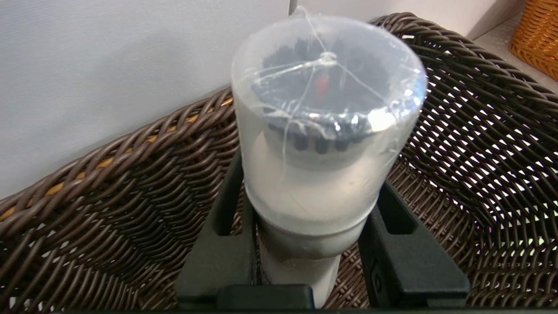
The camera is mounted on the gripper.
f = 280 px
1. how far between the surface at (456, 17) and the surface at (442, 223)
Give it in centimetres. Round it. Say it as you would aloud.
twenty-two centimetres
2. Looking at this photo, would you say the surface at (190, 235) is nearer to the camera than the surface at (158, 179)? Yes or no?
no
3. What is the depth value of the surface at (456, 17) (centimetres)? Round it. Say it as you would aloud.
twenty-nine centimetres
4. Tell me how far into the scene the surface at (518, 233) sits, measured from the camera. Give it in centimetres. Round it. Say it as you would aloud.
nineteen centimetres
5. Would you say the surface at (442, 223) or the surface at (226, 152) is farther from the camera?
the surface at (442, 223)
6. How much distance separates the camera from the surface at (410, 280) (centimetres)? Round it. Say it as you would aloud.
seven centimetres
